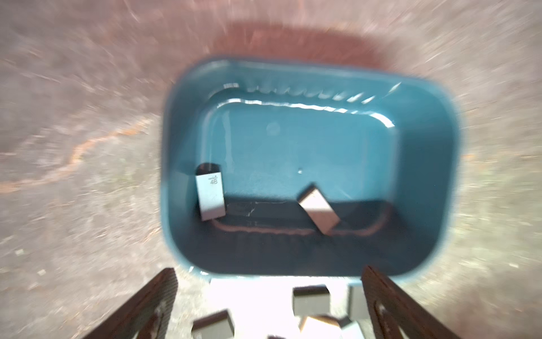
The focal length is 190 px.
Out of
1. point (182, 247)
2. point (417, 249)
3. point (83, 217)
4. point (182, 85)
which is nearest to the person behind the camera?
point (182, 85)

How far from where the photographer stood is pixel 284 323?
23.7 centimetres

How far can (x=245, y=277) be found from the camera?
6.19 inches

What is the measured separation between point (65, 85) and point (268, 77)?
0.206 m

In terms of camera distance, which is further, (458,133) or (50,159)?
(50,159)

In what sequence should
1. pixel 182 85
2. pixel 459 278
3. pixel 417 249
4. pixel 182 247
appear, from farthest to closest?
pixel 459 278
pixel 417 249
pixel 182 247
pixel 182 85

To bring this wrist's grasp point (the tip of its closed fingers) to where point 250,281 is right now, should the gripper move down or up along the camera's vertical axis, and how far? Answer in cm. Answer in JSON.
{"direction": "down", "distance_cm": 3.7}

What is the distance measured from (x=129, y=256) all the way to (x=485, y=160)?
1.434 feet

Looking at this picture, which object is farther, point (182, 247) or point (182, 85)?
point (182, 247)

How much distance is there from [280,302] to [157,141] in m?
0.226

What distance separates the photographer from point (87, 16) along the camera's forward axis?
0.185 m

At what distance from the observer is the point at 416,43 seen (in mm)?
213

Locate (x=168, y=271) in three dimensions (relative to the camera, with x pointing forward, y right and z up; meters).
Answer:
(0.090, -0.047, -0.046)

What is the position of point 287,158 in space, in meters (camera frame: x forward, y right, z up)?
(0.210, 0.021, 0.010)

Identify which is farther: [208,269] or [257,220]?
[257,220]

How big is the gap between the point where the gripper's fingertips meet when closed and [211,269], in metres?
0.084

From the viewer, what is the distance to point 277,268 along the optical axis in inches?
6.66

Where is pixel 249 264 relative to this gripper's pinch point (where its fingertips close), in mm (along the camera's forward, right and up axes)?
(77, -18, -31)

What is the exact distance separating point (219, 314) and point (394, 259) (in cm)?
20.3

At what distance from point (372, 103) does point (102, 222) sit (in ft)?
1.022

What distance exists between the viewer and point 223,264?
16.7 cm

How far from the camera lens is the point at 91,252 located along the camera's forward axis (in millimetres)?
208

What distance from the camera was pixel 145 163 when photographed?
0.203m

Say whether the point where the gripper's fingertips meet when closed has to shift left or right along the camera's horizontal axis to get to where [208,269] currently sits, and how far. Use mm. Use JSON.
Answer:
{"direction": "left", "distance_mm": 50}

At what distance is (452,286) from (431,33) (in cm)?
29.7

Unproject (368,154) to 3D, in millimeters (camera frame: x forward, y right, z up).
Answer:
(216, 113, 14)

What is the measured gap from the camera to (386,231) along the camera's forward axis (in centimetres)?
21.5
